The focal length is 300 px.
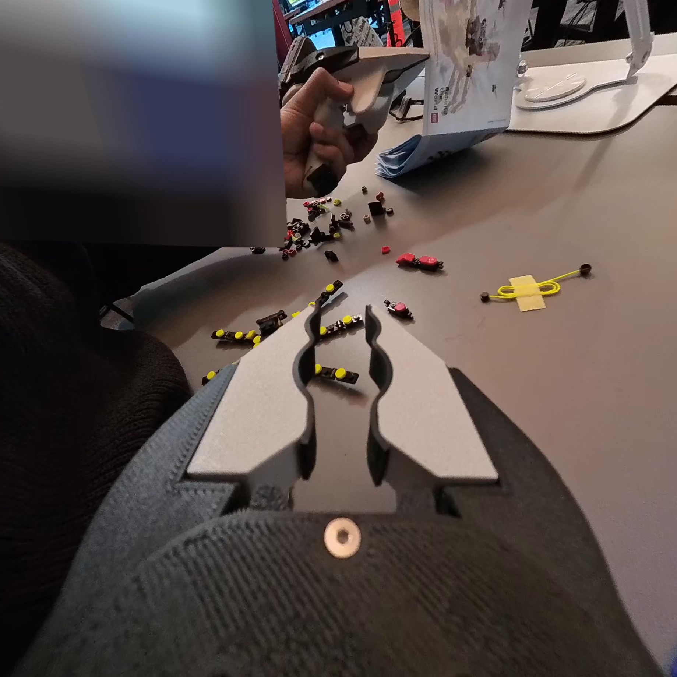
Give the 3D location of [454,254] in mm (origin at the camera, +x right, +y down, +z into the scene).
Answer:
(106, -77, 266)

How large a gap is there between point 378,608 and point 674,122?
44.5cm

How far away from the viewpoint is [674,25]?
3.942 ft

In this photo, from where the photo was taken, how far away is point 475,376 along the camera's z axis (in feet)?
0.635

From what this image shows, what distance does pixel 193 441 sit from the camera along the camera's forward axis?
7.1 centimetres

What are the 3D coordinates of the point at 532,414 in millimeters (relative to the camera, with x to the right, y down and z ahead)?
(112, 43, 168)

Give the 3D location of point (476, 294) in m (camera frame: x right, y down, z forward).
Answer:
(0.110, -0.035, 0.231)

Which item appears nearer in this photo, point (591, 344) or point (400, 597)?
point (400, 597)

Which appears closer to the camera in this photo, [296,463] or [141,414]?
[296,463]

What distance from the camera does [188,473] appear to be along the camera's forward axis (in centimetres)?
6.5

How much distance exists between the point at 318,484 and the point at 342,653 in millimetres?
159

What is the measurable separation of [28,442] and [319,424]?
0.154 m

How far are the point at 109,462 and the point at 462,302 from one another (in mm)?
259

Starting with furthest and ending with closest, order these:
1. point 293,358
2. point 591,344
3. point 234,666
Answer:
point 591,344 > point 293,358 > point 234,666

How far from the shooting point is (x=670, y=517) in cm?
12.6

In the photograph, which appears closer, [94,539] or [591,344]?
[94,539]

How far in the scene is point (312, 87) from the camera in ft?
0.910

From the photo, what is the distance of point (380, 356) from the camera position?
101 millimetres

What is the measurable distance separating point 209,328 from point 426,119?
0.308 metres

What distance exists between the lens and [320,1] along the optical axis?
2.270 m

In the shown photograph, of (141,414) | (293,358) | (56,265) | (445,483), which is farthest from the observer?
(56,265)

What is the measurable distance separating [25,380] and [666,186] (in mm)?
454

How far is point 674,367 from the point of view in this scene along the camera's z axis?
0.156 meters
